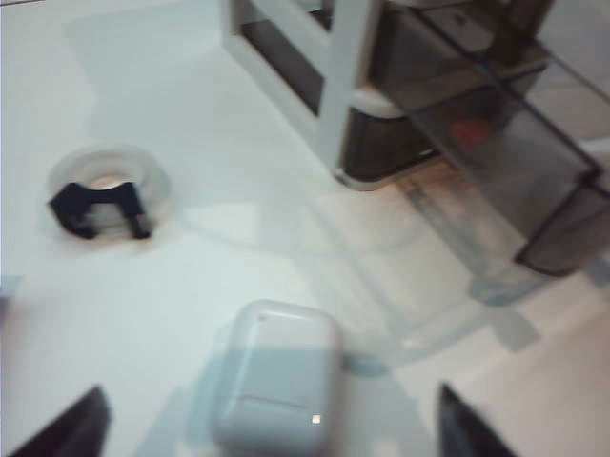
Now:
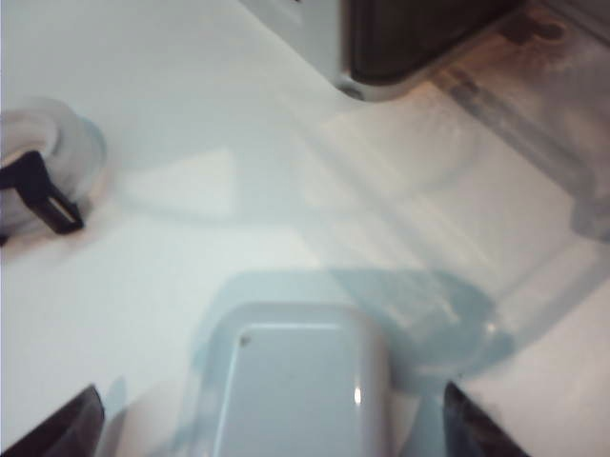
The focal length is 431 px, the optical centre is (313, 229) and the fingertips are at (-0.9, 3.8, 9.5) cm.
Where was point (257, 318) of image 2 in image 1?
[269, 308]
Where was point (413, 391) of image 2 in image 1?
[355, 372]
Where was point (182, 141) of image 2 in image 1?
[225, 191]
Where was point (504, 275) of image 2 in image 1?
[421, 313]
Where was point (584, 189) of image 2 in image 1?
[480, 271]
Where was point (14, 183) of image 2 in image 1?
[116, 200]
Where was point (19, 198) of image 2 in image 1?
[117, 210]
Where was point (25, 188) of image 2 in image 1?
[125, 205]
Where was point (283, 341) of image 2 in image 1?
[284, 322]
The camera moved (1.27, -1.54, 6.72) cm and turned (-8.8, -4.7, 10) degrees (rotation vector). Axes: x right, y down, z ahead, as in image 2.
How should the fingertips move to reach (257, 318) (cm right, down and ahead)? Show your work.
Match in image 1: (269, 308)
Lens distortion: small
With the camera's turn undone = (269, 308) rotated by (8.8, 4.7, -10) degrees = (313, 244)
Shift in y = 244 − 318 = -74 px
Pixels from centre = 244 − 229 = 15 px
Depth = (focal length × move down − pixels from centre × move ahead) ÷ shift = (431 × (-1.54) − 15 × 6.72) ÷ (-74) = (-663.74 − 100.8) ÷ (-74) = -764.54 ÷ (-74) = 10.3 cm
Right of the camera = (x − centre x) × depth ÷ focal length = (257 − 313) × 10.3 ÷ 431 = -1.3 cm
Down from the camera = (y − centre y) × depth ÷ focal length = (318 − 229) × 10.3 ÷ 431 = 2.1 cm
Offset = (right, down, depth) − fingertips = (-1.3, 2.1, 10.3) − (-0.9, 3.8, 9.5) = (-0.4, -1.7, 0.8) cm
Would the fingertips close on that exact spot? no
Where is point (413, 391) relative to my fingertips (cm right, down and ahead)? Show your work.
Match in image 1: (355, 372)
Lens distortion: small
With the camera's turn undone = (355, 372) rotated by (8.8, 4.7, -10) degrees = (407, 291)
Shift in y = 291 − 391 = -100 px
Pixels from centre = 291 − 229 = 62 px
Depth = (focal length × move down − pixels from centre × move ahead) ÷ shift = (431 × (-1.54) − 62 × 6.72) ÷ (-100) = (-663.74 − 416.64) ÷ (-100) = -1080.38 ÷ (-100) = 10.8 cm
Right of the camera = (x − centre x) × depth ÷ focal length = (413 − 313) × 10.8 ÷ 431 = 2.5 cm
Down from the camera = (y − centre y) × depth ÷ focal length = (391 − 229) × 10.8 ÷ 431 = 4.1 cm
Offset = (right, down, depth) − fingertips = (2.5, 4.1, 10.8) − (-0.9, 3.8, 9.5) = (3.4, 0.3, 1.3) cm
Would the fingertips close on that exact spot? maybe
